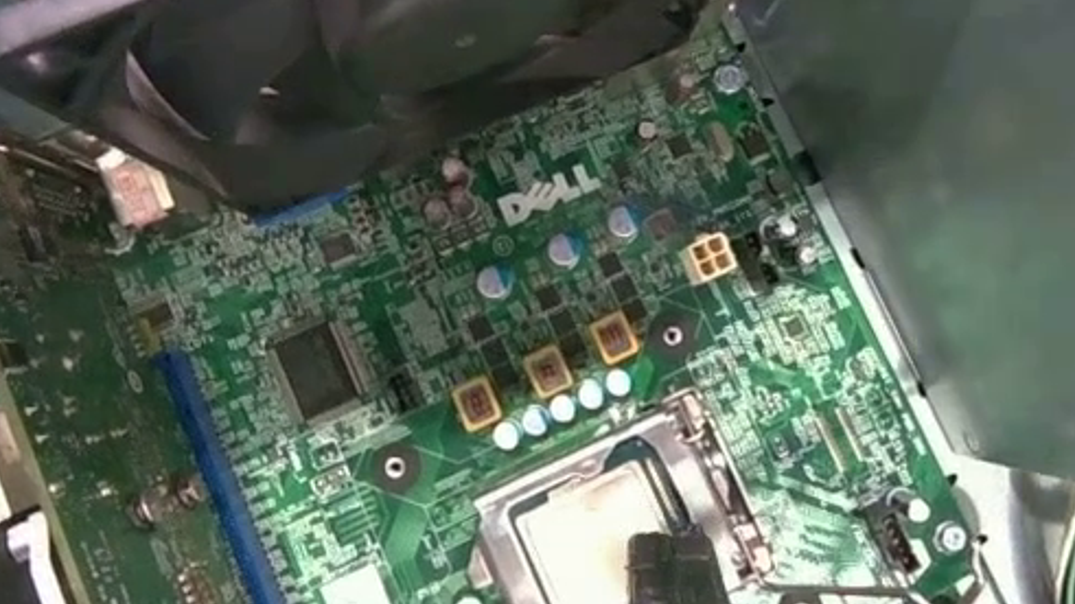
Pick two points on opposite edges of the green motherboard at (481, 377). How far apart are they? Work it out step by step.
Physical span ~ 18.5 cm
Opposite edges: (23, 439), (867, 326)
Apparent span = sqrt((867 - 23)**2 + (439 - 326)**2) = 852 px
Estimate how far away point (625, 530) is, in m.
0.206
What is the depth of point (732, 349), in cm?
22.4
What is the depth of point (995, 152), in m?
0.163
